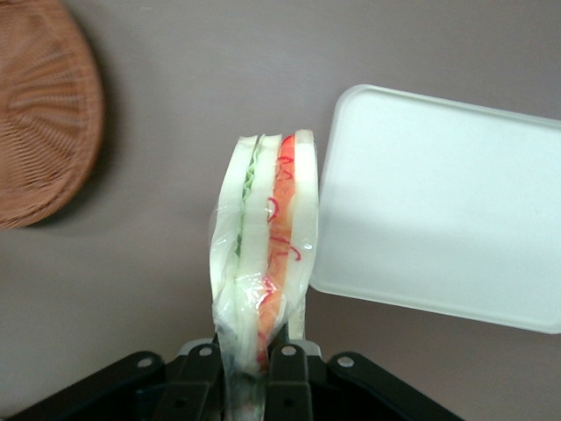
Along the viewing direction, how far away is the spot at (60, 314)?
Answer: The camera is 48.5 centimetres from the spot at (60, 314).
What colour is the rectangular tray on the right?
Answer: Off-white
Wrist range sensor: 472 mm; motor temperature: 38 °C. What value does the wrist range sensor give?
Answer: The wrist range sensor reads 472 mm.
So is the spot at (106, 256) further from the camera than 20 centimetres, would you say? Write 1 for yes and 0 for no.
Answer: 1
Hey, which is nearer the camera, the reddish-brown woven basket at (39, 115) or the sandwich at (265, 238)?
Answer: Going with the sandwich.
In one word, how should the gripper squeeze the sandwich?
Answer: Gently
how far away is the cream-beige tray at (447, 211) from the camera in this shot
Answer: Close to 43.1 centimetres.
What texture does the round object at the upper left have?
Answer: It has a woven wicker texture.
